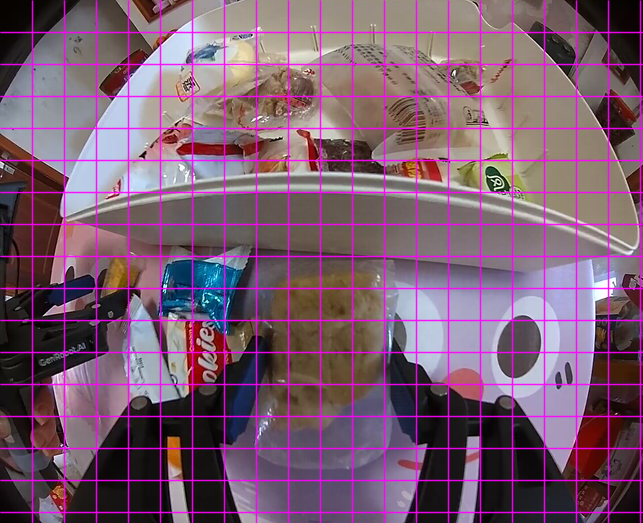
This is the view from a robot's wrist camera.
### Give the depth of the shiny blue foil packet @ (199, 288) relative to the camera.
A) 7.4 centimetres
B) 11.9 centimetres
B

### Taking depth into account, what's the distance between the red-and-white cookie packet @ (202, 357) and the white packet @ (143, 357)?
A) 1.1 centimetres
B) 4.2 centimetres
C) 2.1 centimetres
B

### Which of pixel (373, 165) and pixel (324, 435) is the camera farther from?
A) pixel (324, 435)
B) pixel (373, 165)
B

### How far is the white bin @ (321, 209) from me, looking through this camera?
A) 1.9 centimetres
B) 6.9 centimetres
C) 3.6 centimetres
B

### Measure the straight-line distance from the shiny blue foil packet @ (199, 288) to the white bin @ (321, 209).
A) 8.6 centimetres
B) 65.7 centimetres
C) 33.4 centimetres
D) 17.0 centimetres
A

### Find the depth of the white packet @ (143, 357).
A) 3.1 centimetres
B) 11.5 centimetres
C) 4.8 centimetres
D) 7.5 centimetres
B

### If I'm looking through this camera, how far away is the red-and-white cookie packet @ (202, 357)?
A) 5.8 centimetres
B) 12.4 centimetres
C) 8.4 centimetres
B

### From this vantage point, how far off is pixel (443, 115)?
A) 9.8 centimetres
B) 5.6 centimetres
A

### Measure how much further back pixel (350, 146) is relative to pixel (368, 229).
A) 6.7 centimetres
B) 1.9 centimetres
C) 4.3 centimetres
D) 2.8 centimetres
C

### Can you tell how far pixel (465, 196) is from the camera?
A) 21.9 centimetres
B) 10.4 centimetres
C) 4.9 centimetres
C

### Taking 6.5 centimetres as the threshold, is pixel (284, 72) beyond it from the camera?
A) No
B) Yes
B

